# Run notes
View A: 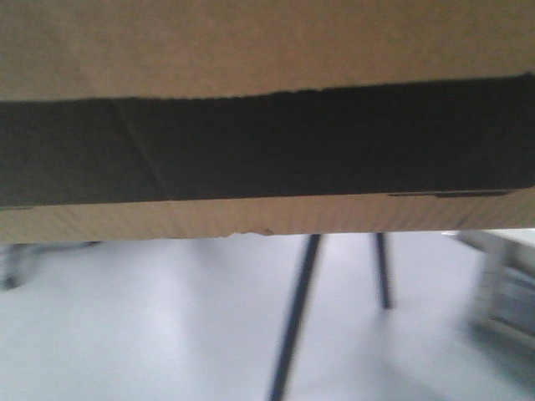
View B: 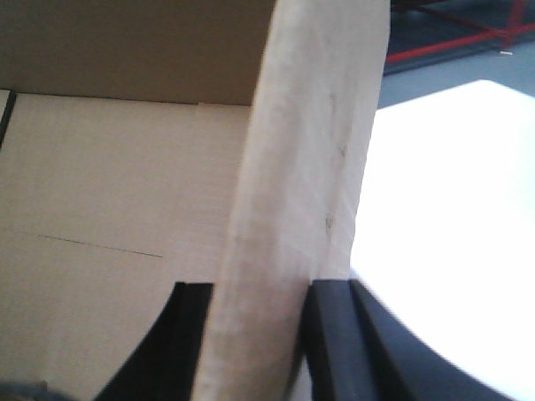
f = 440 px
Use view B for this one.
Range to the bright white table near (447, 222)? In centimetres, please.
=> around 67.7 centimeters
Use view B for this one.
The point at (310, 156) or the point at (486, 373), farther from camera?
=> the point at (486, 373)
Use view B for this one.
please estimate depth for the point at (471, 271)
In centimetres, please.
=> around 61.5 centimeters
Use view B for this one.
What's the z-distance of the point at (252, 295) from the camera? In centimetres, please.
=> around 7.3 centimeters
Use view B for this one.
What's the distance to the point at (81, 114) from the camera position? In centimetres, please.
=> around 38.8 centimeters
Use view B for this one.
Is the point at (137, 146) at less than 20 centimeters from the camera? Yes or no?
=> no
